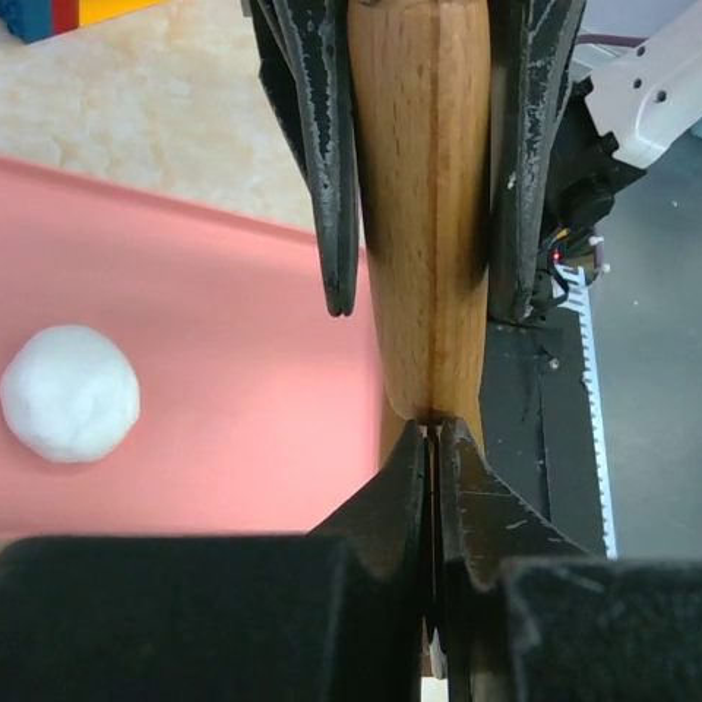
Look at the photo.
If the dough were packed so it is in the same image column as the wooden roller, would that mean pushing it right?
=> Yes
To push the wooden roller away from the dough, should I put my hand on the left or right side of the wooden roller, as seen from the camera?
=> Left
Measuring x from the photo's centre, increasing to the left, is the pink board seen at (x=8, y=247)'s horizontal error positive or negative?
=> Positive
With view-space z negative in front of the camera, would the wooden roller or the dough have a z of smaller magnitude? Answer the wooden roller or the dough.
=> The wooden roller
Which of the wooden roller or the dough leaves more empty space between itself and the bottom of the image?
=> The wooden roller
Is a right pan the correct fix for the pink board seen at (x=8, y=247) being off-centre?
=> No
